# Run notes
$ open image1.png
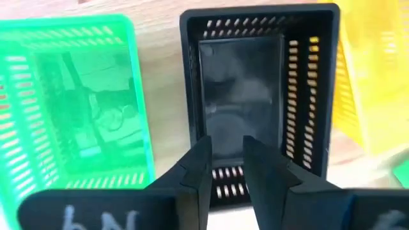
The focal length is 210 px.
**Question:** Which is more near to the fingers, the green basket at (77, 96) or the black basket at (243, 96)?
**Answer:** the black basket

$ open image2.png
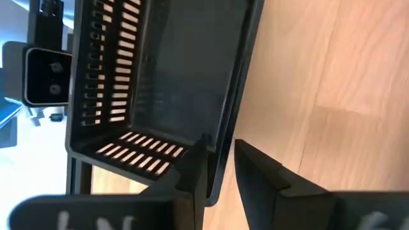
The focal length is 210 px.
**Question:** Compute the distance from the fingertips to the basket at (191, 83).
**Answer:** 6.8 cm

